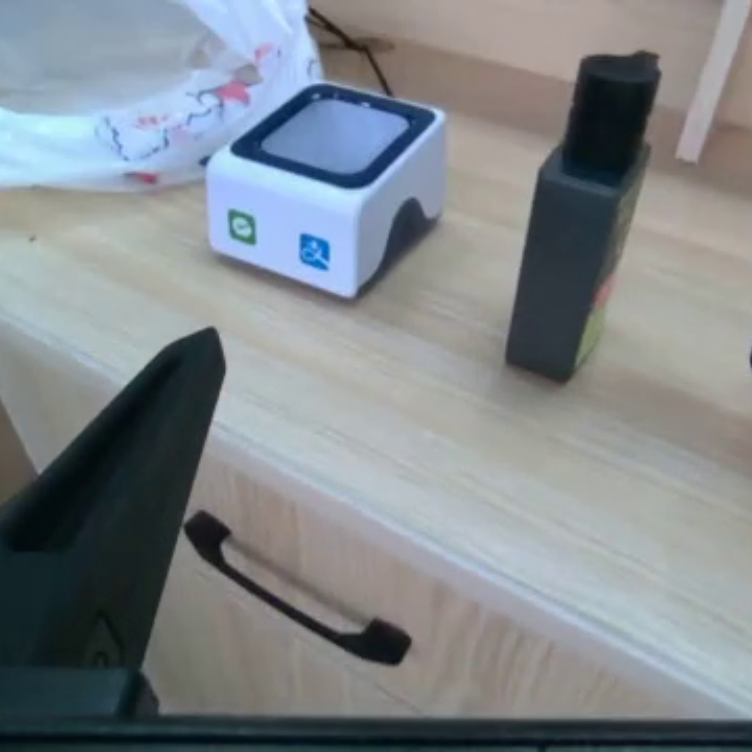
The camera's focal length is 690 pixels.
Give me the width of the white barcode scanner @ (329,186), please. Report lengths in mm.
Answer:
Approx. 133 mm.
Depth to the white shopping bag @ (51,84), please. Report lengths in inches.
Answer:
Approx. 21.8 in.
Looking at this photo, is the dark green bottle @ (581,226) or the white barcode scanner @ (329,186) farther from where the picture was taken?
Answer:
The white barcode scanner.
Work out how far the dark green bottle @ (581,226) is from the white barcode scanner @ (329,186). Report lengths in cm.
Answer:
Approx. 13.3 cm.
